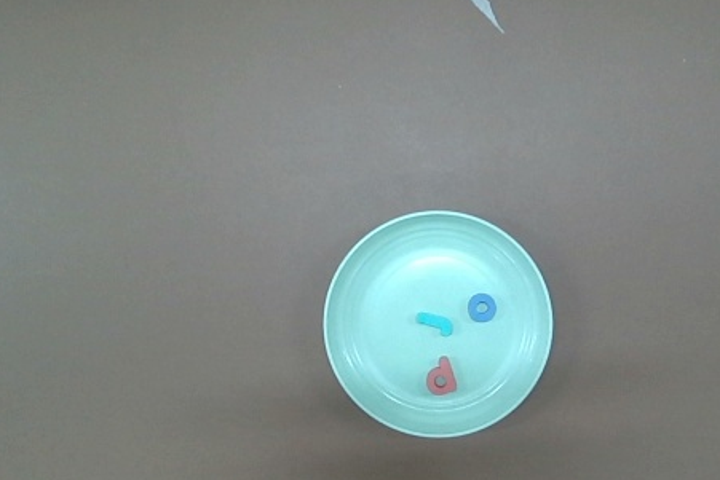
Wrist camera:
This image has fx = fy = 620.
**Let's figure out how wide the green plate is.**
19.6 cm.

